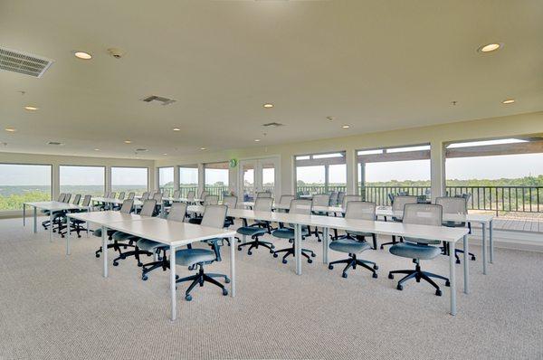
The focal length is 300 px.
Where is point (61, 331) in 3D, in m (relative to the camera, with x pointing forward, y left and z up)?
(2.42, 1.71, -1.24)

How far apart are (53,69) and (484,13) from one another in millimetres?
3841

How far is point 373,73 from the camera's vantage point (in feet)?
10.7

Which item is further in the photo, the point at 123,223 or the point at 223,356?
the point at 123,223

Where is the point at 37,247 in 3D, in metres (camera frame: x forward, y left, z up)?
(5.54, 4.38, -1.26)

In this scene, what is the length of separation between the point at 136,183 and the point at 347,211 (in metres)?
12.2

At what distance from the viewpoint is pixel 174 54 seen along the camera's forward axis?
108 inches

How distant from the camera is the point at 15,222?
8.94 m

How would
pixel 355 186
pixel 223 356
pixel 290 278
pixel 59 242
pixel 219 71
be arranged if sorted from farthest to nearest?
pixel 355 186, pixel 59 242, pixel 290 278, pixel 219 71, pixel 223 356

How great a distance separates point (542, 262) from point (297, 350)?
4.43 metres

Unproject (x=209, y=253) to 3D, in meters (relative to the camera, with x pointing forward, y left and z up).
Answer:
(3.14, 0.66, -0.78)

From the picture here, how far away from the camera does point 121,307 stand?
2.88 meters

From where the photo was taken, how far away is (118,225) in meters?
3.66

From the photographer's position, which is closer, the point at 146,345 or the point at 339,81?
the point at 146,345

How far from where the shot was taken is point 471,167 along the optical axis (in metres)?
6.23

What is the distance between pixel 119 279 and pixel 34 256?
2.27 m

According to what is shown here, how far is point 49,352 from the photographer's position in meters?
2.13

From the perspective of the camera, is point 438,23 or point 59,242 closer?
point 438,23

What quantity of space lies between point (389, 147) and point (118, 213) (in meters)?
5.89

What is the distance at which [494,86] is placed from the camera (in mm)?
3684

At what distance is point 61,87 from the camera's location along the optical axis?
3.58 m

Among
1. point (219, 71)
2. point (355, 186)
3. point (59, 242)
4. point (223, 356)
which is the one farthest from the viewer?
point (355, 186)

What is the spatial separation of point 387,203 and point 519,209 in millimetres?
2653
